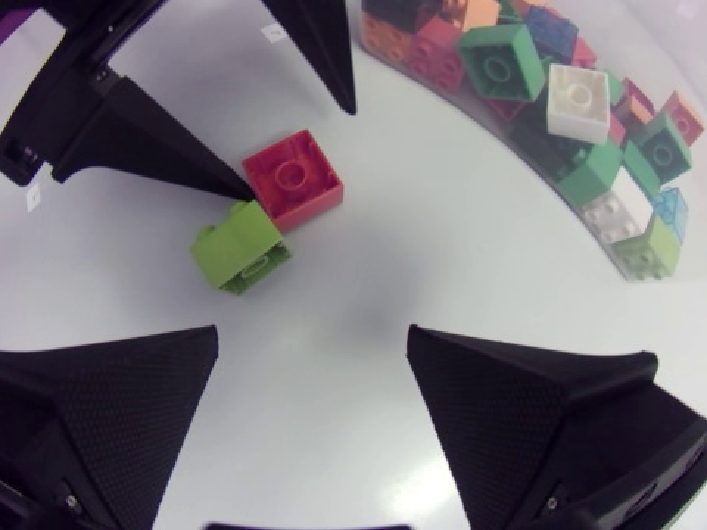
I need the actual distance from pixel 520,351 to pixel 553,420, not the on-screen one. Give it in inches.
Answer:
0.9 in.
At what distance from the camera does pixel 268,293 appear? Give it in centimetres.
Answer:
14.5 cm.
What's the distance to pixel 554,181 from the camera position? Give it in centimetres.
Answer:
15.8 cm.
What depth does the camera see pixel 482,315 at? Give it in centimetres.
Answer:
14.8 cm.
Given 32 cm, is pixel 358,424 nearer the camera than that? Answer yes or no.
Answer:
Yes.
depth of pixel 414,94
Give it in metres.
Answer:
0.167 m.
